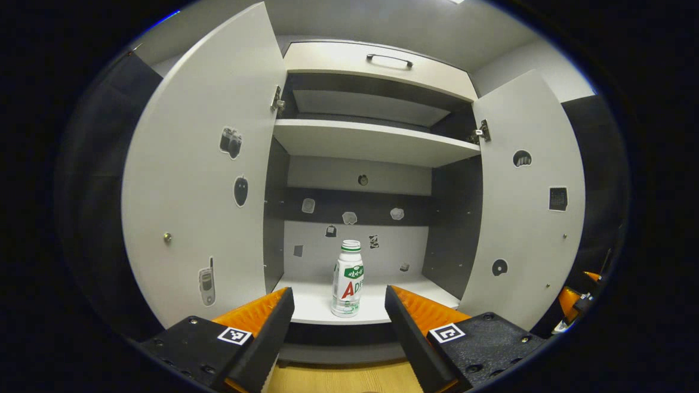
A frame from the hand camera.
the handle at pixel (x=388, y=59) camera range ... 14.4 inches
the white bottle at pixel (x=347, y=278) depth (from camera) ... 13.4 inches
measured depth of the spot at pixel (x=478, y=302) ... 11.4 inches
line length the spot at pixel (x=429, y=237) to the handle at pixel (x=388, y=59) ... 25.3 inches
